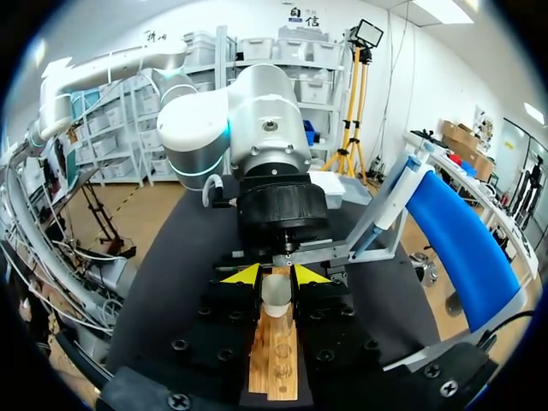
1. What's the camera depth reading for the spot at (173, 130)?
0.186 m
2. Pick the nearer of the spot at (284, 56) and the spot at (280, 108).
the spot at (280, 108)
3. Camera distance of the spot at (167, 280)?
0.320 m
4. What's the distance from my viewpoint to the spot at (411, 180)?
0.194 m
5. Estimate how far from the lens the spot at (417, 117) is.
1.897 m
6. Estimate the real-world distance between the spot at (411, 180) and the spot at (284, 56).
1.695 m
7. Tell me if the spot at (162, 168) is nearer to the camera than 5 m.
yes
